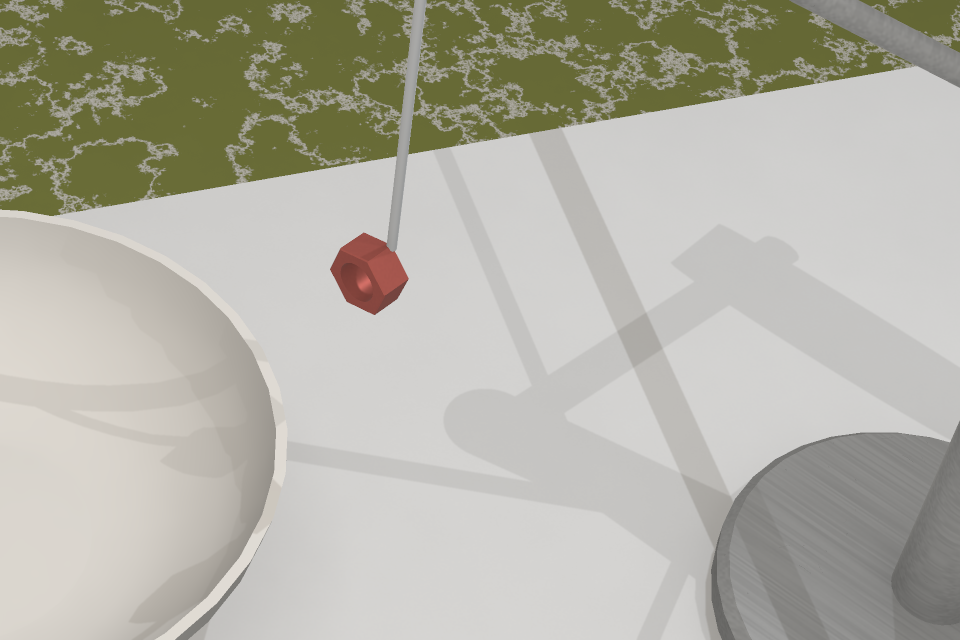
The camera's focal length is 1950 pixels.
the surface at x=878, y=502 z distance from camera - 56.8 cm
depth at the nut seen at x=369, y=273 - 46.4 cm
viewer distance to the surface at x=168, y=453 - 55.2 cm
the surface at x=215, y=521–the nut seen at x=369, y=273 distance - 10.2 cm
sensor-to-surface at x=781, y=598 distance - 53.9 cm
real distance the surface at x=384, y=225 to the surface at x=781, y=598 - 19.1 cm
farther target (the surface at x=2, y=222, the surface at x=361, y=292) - The surface at x=2, y=222
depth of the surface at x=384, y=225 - 64.6 cm
